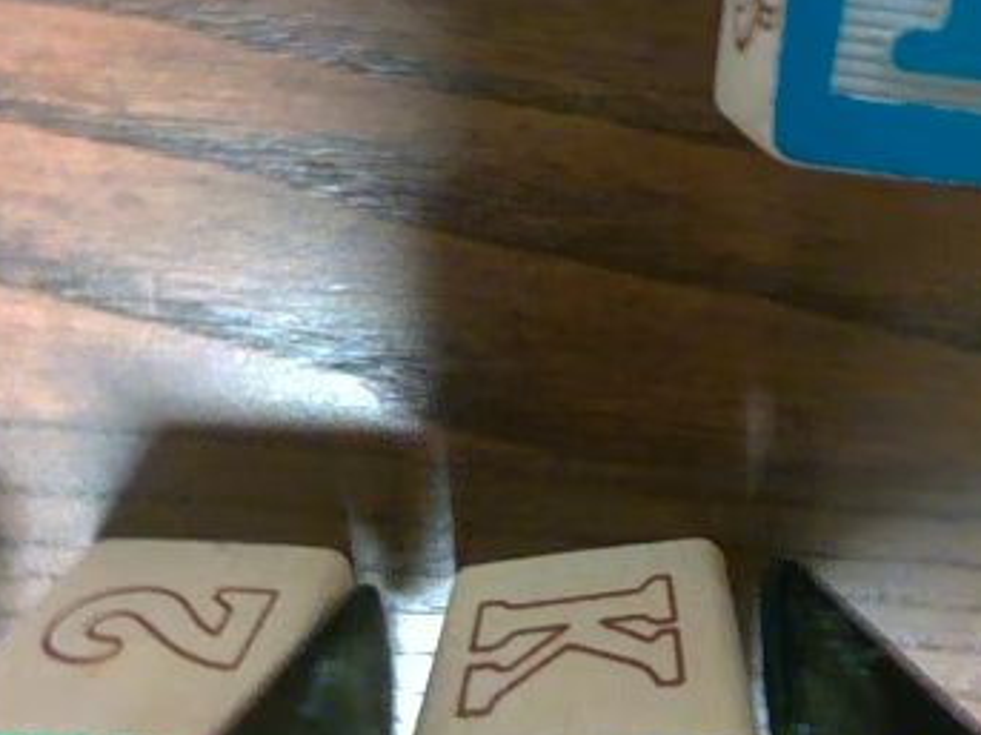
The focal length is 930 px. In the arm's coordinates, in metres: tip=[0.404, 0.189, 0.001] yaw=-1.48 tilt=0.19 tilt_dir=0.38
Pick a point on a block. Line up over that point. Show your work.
Block: at (584, 724)
Where the gripper would land: (552, 659)
Offset right in the picture ≈ 0.004 m
Offset up in the picture ≈ 0.006 m (measured in the arm's xy plane; from this camera angle, the point appears below the landing spot)
Picture right, in the arm's axes = (cos(yaw), sin(yaw)) = (cos(-1.48), sin(-1.48)) = (0.091, -0.996)
Picture up, in the arm's axes = (-sin(yaw), cos(yaw)) = (0.996, 0.091)
Move = offset right × picture right + offset up × picture up = 0.004 × (0.091, -0.996) + 0.006 × (0.996, 0.091) = (0.006, -0.003) m
Target = tip + move = (0.404, 0.189) + (0.006, -0.003) = (0.410, 0.186) m
Distance to move = √(0.006² + (-0.003)²) = 0.007 m
Lined up already (within 0.02 m)? 0.007 < 0.02, so yes
